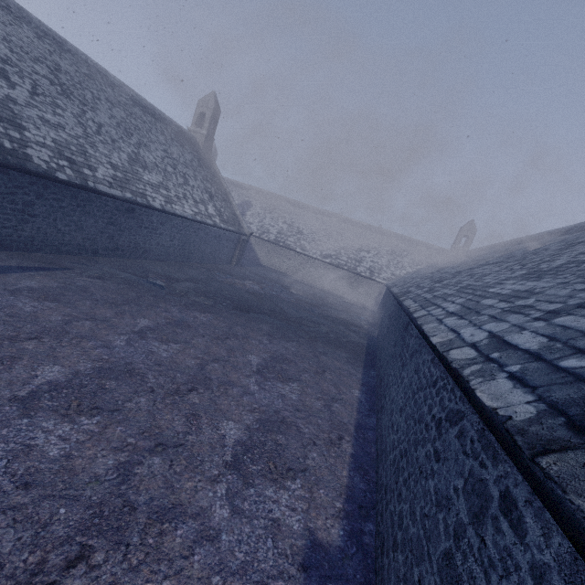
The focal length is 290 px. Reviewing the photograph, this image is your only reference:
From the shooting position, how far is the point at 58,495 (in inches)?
131

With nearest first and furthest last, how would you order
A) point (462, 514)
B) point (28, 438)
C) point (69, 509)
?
point (462, 514) < point (69, 509) < point (28, 438)

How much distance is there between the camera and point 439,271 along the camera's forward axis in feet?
63.7

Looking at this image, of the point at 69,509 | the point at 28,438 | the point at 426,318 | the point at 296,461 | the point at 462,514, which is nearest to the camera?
the point at 462,514

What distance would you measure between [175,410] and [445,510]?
4421mm

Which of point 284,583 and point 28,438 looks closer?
point 284,583

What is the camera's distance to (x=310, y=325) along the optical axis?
14688mm

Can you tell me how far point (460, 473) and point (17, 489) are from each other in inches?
184

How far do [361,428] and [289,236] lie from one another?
29690 mm

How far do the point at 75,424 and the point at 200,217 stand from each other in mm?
16571

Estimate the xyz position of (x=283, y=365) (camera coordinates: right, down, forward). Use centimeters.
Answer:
(-27, 222, 895)

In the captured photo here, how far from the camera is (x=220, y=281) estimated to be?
17234mm

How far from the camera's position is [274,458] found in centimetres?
506

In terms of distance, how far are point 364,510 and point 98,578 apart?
3.61 meters

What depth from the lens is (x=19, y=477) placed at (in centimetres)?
337

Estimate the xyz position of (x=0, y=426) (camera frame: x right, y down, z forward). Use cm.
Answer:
(-387, 178, 388)

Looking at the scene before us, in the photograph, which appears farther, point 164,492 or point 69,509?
point 164,492

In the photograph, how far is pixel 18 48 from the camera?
11.6 m

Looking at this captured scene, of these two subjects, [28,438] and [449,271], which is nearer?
[28,438]

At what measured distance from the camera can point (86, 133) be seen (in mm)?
12781

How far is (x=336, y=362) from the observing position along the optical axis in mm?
10859

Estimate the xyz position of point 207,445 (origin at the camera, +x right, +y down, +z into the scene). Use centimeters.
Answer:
(-140, 251, 480)

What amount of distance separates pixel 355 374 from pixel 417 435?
6.18 metres
